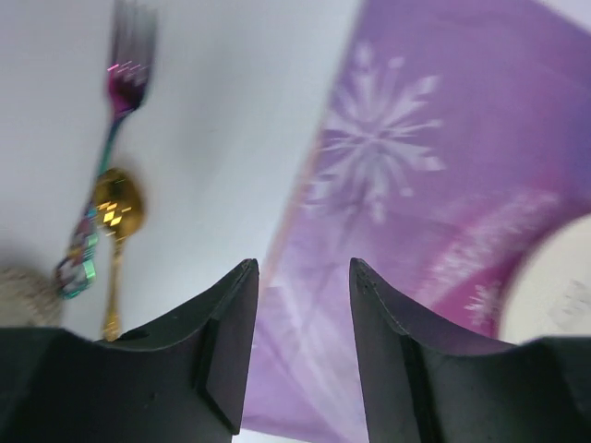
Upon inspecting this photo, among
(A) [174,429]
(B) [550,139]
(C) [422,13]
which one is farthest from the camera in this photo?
(B) [550,139]

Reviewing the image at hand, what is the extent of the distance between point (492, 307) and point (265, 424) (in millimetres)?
233

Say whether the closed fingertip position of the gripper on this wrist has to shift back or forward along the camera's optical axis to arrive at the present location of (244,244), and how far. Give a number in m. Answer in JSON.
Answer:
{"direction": "forward", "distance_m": 0.129}

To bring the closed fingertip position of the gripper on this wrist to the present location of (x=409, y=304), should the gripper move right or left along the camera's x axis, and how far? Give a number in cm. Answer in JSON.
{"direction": "right", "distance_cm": 2.8}

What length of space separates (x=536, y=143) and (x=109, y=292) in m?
0.368

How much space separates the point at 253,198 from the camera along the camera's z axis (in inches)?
10.70

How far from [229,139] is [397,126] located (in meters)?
0.130

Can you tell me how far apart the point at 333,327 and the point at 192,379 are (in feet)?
0.829

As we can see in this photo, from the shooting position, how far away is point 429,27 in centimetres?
26.9

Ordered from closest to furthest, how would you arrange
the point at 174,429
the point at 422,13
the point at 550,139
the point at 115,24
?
the point at 174,429
the point at 115,24
the point at 422,13
the point at 550,139

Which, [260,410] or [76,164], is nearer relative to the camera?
[76,164]

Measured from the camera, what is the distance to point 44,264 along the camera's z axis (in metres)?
0.253

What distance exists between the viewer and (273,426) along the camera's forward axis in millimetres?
317

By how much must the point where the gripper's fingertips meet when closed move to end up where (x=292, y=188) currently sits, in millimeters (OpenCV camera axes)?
(-7, -45, 126)

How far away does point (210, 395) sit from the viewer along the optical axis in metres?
0.078

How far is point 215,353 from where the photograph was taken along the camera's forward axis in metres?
0.082

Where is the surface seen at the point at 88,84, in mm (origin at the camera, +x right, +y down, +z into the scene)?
(-140, -91, 235)

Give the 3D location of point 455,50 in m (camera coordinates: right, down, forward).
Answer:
(0.120, -0.133, 0.277)

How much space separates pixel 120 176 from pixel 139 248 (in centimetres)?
5.7

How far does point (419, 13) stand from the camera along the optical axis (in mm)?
266

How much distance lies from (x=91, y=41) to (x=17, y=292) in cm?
16.6

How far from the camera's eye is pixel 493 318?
339 mm

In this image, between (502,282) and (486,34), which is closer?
(486,34)

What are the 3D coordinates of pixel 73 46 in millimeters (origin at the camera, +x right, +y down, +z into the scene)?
(-146, -113, 229)

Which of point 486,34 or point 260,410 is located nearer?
point 486,34

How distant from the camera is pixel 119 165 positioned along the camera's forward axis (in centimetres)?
24.9

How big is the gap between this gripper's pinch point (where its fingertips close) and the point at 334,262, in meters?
0.149
